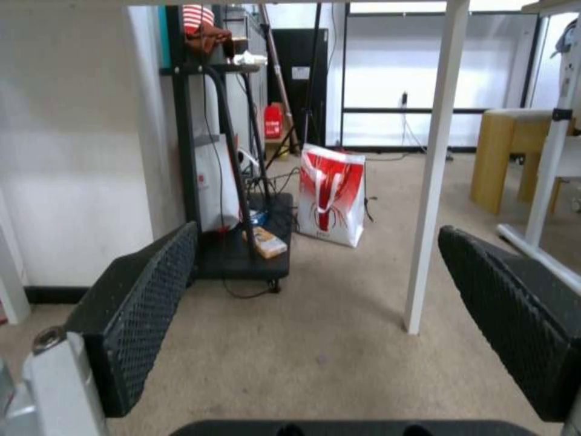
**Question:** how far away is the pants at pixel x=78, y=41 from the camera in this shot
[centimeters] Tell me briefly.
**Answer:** No pants in view, so I can't say.

